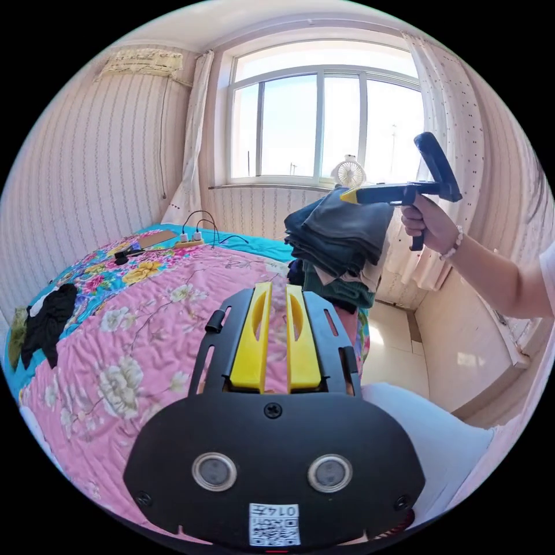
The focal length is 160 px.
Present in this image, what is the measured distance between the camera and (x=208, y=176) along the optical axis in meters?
1.557

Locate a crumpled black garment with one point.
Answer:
(49,318)

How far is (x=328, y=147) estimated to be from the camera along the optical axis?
1120 mm

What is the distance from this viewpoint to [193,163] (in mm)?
1327

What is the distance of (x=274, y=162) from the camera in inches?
55.84

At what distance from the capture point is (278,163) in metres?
1.408

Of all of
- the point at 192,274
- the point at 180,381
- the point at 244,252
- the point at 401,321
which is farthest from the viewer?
the point at 401,321

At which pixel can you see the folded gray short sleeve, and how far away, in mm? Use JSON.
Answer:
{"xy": [347, 231], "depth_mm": 397}

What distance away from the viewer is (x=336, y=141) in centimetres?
105.2

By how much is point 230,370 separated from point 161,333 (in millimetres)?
482

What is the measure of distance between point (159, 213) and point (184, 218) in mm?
320

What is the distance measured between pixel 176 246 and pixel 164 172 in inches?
48.74

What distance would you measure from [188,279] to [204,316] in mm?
245

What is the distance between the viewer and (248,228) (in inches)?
67.84

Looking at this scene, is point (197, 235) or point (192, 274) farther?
point (197, 235)

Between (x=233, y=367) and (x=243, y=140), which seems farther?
(x=243, y=140)

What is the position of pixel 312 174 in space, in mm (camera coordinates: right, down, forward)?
(307, -1037, 1337)

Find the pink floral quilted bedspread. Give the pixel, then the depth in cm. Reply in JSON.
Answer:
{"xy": [144, 347], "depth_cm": 34.5}

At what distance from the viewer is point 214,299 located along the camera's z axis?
539 mm

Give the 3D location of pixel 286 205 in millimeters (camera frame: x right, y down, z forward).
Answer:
(57, -723, 1423)
